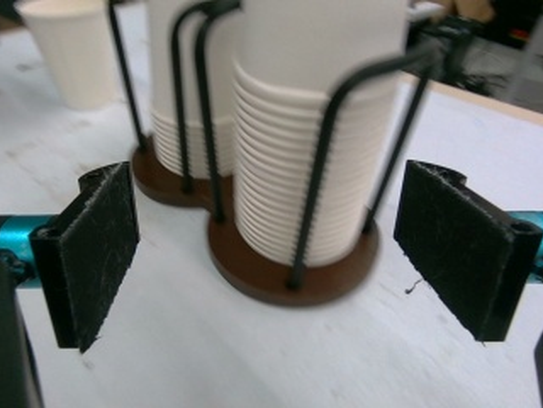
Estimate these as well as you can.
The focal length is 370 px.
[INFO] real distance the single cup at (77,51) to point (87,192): 29 centimetres
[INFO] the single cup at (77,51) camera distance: 31 centimetres
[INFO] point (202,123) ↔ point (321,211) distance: 7 centimetres
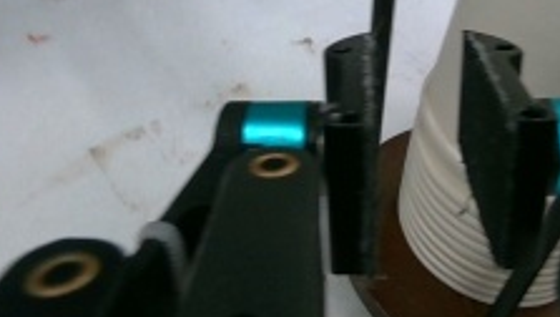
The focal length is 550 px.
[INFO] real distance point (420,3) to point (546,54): 23 centimetres
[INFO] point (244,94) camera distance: 27 centimetres
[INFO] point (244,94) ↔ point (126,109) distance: 5 centimetres
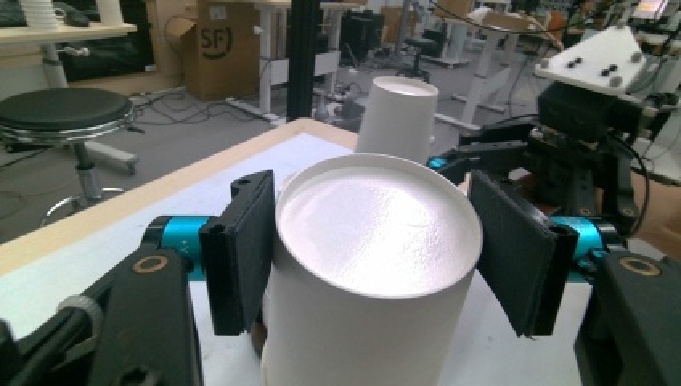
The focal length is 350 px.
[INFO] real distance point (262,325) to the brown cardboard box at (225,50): 253 centimetres
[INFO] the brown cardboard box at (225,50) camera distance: 244 centimetres
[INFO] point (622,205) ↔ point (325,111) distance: 231 centimetres
